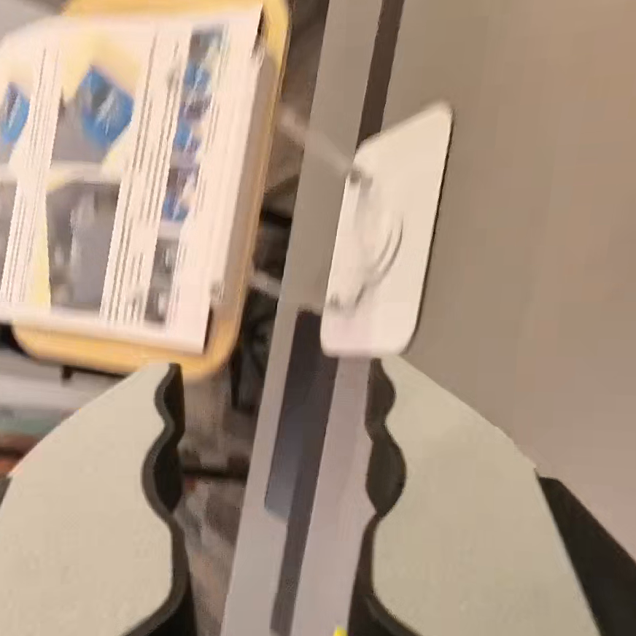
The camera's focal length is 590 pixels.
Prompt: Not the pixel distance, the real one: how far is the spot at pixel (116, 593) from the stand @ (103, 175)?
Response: 0.526m

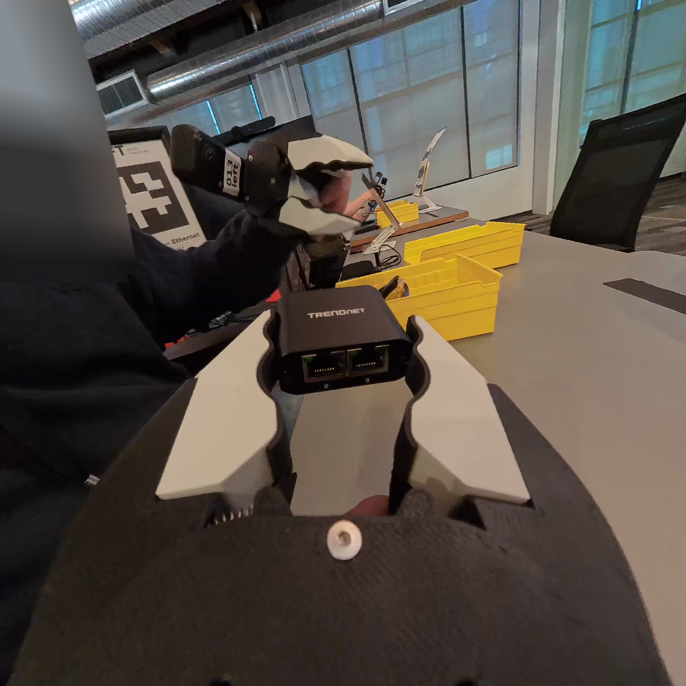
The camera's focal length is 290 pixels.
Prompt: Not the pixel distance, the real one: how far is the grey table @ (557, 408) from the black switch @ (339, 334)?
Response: 0.331m

